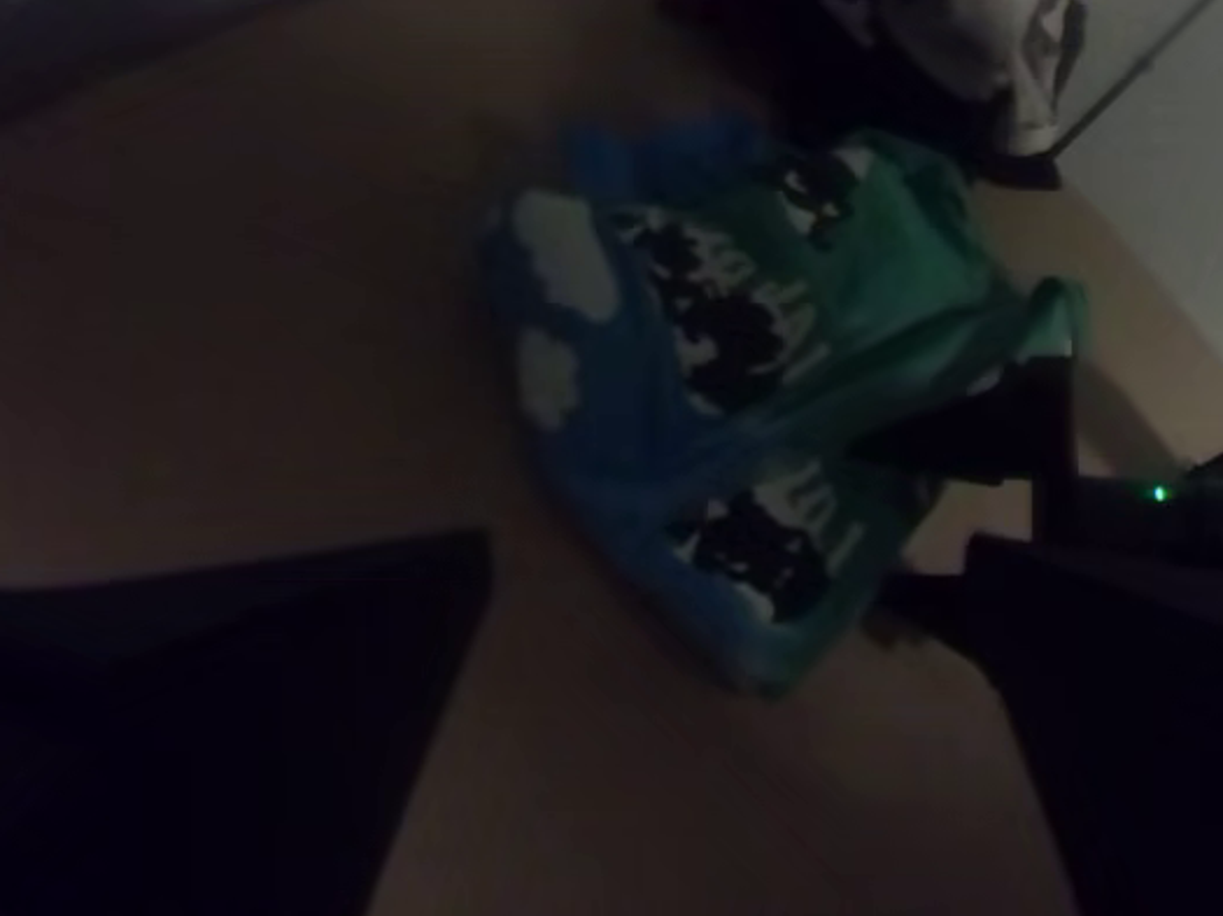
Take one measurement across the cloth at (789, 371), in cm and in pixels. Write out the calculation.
Actual span ≈ 24.3 cm
Edges: (571, 153), (925, 507)
Span in pixels = sqrt((925 - 571)^2 + (507 - 153)^2) = 501 px
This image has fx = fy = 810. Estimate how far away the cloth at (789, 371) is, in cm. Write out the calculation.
Distance = focal length * actual span / span in pixels = 810 * 24.3 / 501 = 39.3 cm
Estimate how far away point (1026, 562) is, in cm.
8.9
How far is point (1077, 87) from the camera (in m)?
1.309
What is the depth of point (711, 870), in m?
0.271
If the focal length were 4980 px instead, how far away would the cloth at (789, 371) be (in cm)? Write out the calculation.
Distance = focal length * actual span / span in pixels = 4980 * 24.3 / 501 = 241.5 cm
